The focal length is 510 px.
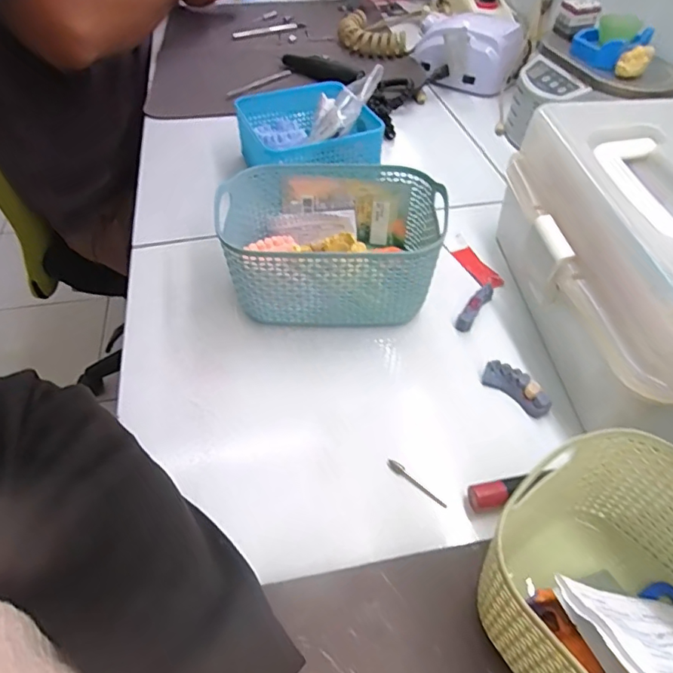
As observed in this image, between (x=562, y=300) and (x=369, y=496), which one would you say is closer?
(x=369, y=496)

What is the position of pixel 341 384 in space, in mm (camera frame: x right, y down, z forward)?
(4, 35, 373)

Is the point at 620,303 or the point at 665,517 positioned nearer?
the point at 665,517

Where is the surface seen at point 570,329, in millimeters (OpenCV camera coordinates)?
(171, -5, 370)

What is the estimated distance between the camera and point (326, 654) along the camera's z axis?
0.257 meters

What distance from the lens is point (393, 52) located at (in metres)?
0.782

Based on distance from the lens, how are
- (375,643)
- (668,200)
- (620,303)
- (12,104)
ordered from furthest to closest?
(12,104), (668,200), (620,303), (375,643)

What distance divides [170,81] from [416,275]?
613 mm

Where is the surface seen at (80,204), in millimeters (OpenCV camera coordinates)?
(-430, -221, 850)

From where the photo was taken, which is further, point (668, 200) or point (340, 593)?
point (668, 200)

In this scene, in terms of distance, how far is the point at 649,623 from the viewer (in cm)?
23.6

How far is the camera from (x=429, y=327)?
41.0cm

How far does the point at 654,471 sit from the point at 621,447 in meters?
0.020

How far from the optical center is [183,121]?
2.216 ft

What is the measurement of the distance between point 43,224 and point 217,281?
629 millimetres

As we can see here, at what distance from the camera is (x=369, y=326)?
15.82 inches

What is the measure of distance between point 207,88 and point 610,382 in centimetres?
73.0

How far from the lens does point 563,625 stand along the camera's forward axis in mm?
247

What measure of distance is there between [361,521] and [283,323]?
0.555 feet

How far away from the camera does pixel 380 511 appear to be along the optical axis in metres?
0.306

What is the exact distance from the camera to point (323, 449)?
1.105ft

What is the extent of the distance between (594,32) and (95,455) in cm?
64.4

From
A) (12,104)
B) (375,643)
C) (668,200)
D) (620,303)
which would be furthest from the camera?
(12,104)
